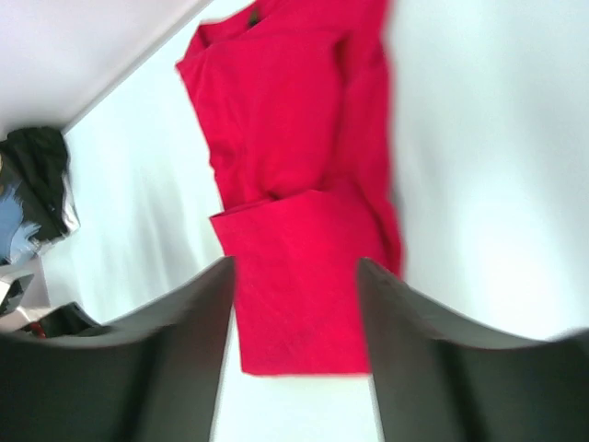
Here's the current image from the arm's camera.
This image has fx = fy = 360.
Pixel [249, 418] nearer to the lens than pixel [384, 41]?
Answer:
no
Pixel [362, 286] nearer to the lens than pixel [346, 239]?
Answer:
yes
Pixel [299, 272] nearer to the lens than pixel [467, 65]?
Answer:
no
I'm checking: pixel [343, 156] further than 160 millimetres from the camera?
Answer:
yes
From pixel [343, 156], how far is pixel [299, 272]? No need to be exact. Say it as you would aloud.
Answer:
one hundred sixteen millimetres
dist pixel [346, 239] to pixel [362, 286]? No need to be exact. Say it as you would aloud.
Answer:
one hundred seventy-six millimetres
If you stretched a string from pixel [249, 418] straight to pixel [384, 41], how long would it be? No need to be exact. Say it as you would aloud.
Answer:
four hundred forty-five millimetres
